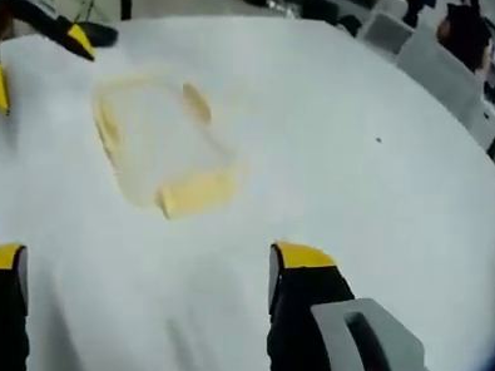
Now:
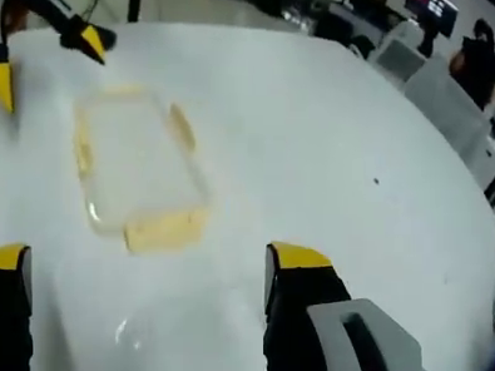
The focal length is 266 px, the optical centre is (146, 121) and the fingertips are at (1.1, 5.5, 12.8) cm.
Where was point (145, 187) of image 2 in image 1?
[172, 157]
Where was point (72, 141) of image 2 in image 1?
[95, 125]
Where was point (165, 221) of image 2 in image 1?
[197, 184]
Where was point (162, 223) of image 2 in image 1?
[194, 187]
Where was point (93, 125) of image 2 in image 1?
[115, 108]
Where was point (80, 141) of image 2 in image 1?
[106, 122]
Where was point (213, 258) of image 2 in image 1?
[246, 217]
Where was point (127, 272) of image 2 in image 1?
[167, 235]
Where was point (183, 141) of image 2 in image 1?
[199, 115]
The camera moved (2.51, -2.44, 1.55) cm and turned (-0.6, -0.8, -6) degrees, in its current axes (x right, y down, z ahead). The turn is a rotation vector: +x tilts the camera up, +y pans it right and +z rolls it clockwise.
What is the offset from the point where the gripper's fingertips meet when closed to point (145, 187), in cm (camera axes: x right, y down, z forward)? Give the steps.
In image 1: (172, 157)
Lens distortion: small
With the camera's turn undone = (172, 157) rotated by (0.6, 0.8, 6) degrees = (172, 157)
Parallax in y = 157 − 187 = -30 px
Pixels from centre = 157 − 121 = 36 px
Depth = (focal length × move down − pixels from centre × move ahead) / parallax = (266 × (-2.44) − 36 × 1.55) / (-30) = (-649.04 − 55.8) / (-30) = -704.84 / (-30) = 23.5 cm
Right of the camera ≈ -0.1 cm
Down from the camera ≈ 6.0 cm
Offset = (right, down, depth) − fingertips = (-0.1, 6.0, 23.5) − (1.1, 5.5, 12.8) = (-1.2, 0.5, 10.7) cm
Between the fingers? no
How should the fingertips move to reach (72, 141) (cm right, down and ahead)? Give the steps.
In image 1: (95, 125)
Lens distortion: small
With the camera's turn undone = (95, 125) rotated by (0.6, 0.8, 6) degrees = (99, 117)
Parallax in x = 99 − 72 = 27 px
Pixels from centre = 99 − 146 = -47 px
Depth = (focal length × move right − pixels from centre × move ahead) / parallax = (266 × 2.51 − (-47) × 1.55) / 27 = (667.66 − (-72.85)) / 27 = 740.51 / 27 = 27.4 cm
Right of the camera ≈ -7.9 cm
Down from the camera ≈ 2.1 cm
Offset = (right, down, depth) − fingertips = (-7.9, 2.1, 27.4) − (1.1, 5.5, 12.8) = (-9.0, -3.4, 14.6) cm
Between the fingers? no
